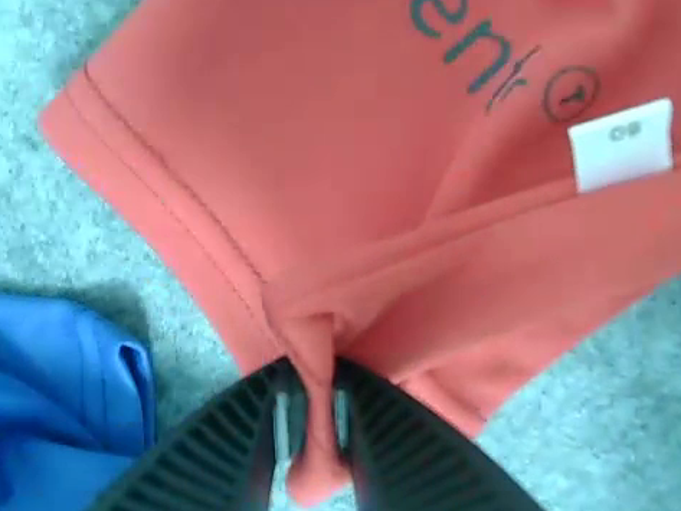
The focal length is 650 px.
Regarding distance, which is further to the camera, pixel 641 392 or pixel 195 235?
pixel 641 392

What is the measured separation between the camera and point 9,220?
0.17m

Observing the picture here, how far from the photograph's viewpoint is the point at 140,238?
17.2 cm

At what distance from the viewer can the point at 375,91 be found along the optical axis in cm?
14.3

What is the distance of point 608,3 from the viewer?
0.14 m

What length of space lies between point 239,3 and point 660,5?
3.53 inches

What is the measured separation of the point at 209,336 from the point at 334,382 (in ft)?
0.22

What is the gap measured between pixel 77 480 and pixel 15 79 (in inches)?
3.92

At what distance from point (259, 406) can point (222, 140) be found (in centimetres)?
6.2

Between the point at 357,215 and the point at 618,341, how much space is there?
9.0 centimetres

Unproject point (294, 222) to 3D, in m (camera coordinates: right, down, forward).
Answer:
(-0.011, -0.008, 0.149)

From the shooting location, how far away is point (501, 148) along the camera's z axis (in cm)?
14.6

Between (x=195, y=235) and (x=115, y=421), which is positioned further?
(x=115, y=421)

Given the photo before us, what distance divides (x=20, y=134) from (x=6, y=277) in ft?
0.13

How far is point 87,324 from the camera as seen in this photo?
17.1cm

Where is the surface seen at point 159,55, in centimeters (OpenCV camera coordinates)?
(-3.9, -4.2, 14.0)

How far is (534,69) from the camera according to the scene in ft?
0.47

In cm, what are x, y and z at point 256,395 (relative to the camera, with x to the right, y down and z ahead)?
(-1.5, 2.5, 11.5)

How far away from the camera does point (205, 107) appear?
0.14m

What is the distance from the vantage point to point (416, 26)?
0.459 feet

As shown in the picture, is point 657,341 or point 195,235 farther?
point 657,341
